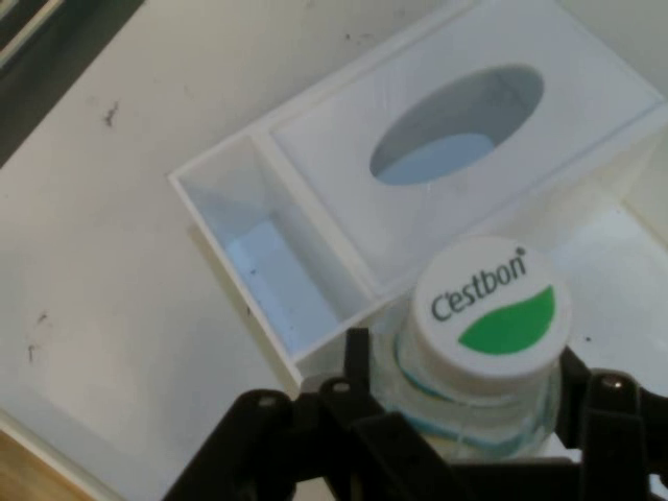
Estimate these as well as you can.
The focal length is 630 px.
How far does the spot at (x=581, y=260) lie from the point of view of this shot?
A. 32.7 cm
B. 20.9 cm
A
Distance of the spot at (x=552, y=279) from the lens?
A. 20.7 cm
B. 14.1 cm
B
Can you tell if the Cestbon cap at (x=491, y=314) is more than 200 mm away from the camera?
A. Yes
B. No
B
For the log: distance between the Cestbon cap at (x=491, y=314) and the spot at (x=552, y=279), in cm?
1.7 cm
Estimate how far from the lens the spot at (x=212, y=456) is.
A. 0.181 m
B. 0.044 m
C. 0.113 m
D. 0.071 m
C
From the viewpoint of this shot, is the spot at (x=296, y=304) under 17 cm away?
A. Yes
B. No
B
